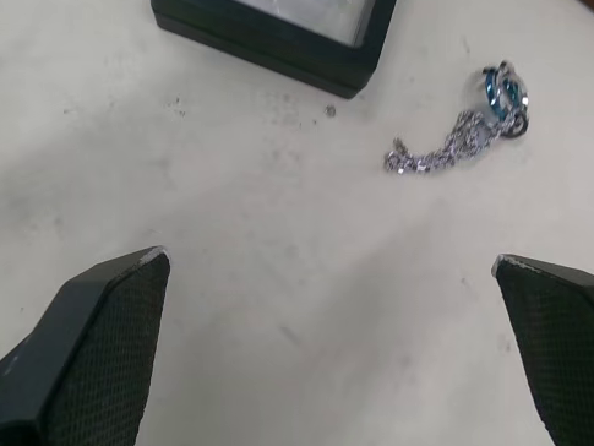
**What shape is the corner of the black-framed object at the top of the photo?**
It is a roughly right-angled corner with a slightly rounded tip.

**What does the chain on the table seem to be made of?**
Shiny metal

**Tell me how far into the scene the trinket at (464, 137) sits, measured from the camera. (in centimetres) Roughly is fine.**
The trinket at (464, 137) sits about 16 cm away.

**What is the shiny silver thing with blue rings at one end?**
A small chain with rings

